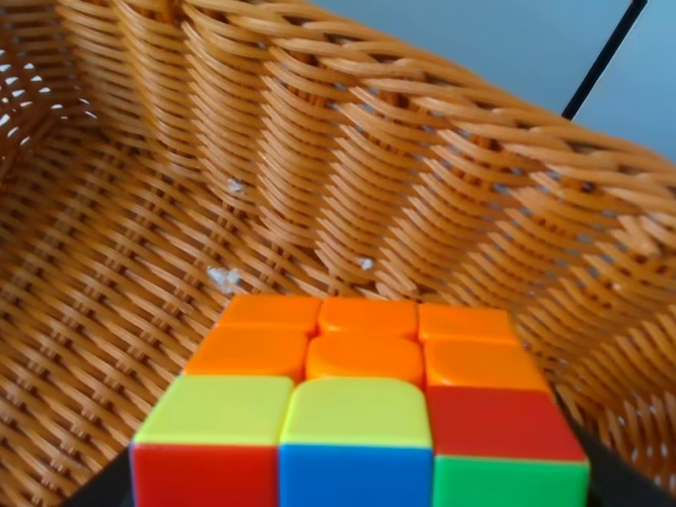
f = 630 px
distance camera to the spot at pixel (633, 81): 13.4in
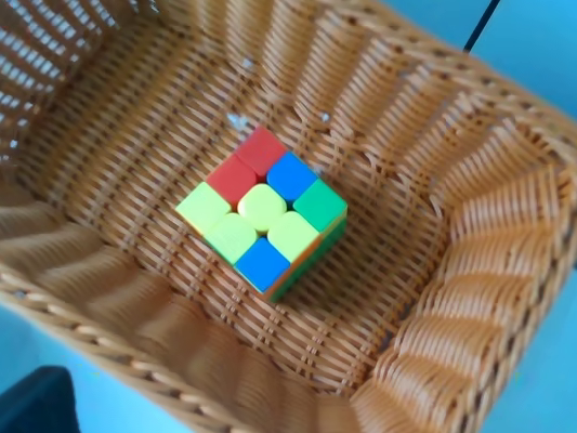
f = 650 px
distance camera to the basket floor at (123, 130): 14.6in
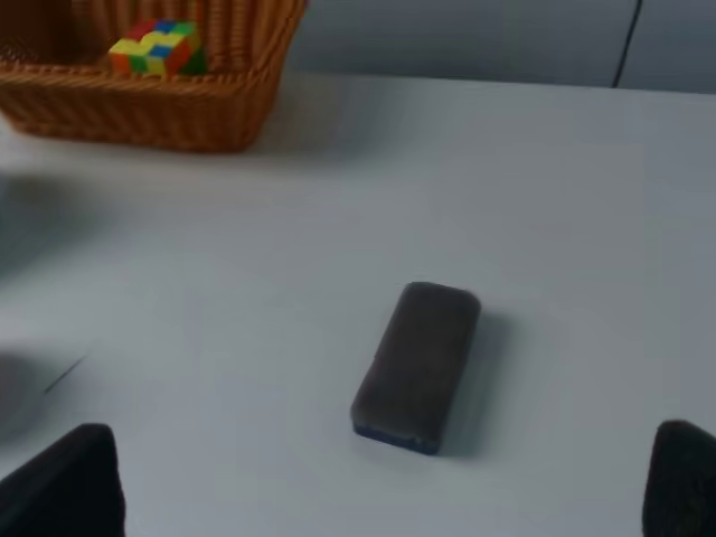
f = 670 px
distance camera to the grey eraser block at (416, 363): 15.9in
